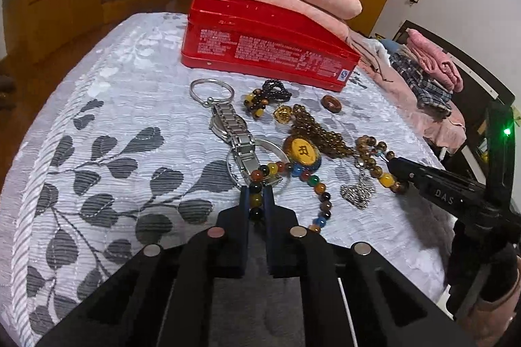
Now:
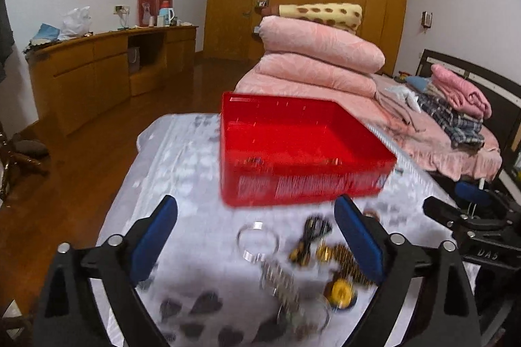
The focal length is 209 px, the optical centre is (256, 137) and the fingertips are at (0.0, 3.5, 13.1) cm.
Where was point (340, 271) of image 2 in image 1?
[300, 130]
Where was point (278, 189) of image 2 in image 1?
[238, 49]
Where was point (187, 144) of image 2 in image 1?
[154, 28]
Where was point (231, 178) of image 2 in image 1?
[192, 37]
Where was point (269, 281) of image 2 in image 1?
[220, 123]
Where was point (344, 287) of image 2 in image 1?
[306, 145]
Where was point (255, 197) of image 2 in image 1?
[214, 52]
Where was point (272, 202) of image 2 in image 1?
[231, 66]
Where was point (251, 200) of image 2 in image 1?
[210, 58]
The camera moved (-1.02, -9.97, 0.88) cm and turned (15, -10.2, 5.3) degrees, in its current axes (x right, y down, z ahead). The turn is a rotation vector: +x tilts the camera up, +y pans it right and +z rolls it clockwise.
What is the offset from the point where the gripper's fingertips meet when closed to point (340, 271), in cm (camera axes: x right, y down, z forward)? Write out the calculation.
In image 1: (300, 130)
Lens distortion: too large to triangulate
Depth ≈ 16.6 cm
Right of the camera ≈ 8.5 cm
Down from the camera ≈ 13.5 cm
Offset = (right, down, depth) - fingertips = (8.5, 13.5, 16.6) - (0.0, 3.5, 13.1) = (8.5, 10.0, 3.5) cm
Between the fingers? no
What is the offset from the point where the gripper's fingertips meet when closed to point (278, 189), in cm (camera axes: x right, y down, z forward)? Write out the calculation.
In image 1: (238, 49)
Lens distortion: too large to triangulate
Depth ≈ 23.4 cm
Right of the camera ≈ 2.6 cm
Down from the camera ≈ 6.0 cm
Offset = (right, down, depth) - fingertips = (2.6, 6.0, 23.4) - (0.0, 3.5, 13.1) = (2.6, 2.5, 10.3) cm
Between the fingers? no
